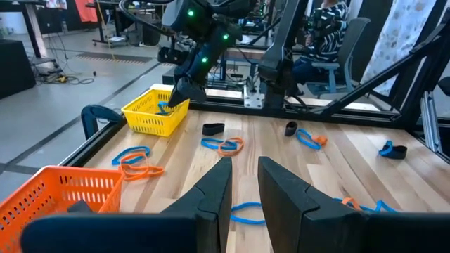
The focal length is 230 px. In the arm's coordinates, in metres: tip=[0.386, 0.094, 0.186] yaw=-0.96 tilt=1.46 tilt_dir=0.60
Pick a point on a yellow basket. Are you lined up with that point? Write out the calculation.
Yellow basket: pixel (145, 122)
Where the gripper would land if lowered straight down: below the picture
Offset right in the picture ≈ -0.176 m
Offset up in the picture ≈ 0.352 m
Picture right, in the arm's axes = (cos(yaw), sin(yaw)) = (cos(-0.96), sin(-0.96)) = (0.574, -0.819)
Picture up, in the arm's axes = (-sin(yaw), cos(yaw)) = (0.819, 0.574)
Move = offset right · picture right + offset up · picture up = -0.176 · (0.574, -0.819) + 0.352 · (0.819, 0.574) = (0.187, 0.346) m
New position = tip + move = (0.386, 0.094) + (0.187, 0.346) = (0.573, 0.440) m
Length of the move = √(0.187² + 0.346²) = 0.393 m
Lined up (within 0.02 m)? 0.393 ≥ 0.02, so no
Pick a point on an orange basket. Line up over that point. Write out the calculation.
Orange basket: pixel (61, 185)
Where the gripper would land if lowered straight down: below the picture
Offset right in the picture ≈ -0.234 m
Offset up in the picture ≈ 0.156 m
Picture right, in the arm's axes = (cos(yaw), sin(yaw)) = (cos(-0.96), sin(-0.96)) = (0.574, -0.819)
Picture up, in the arm's axes = (-sin(yaw), cos(yaw)) = (0.819, 0.574)
Move = offset right · picture right + offset up · picture up = -0.234 · (0.574, -0.819) + 0.156 · (0.819, 0.574) = (-0.007, 0.281) m
New position = tip + move = (0.386, 0.094) + (-0.007, 0.281) = (0.379, 0.375) m
Length of the move = √((-0.007)² + 0.281²) = 0.281 m
Lined up already (within 0.02 m)? 0.281 ≥ 0.02, so no
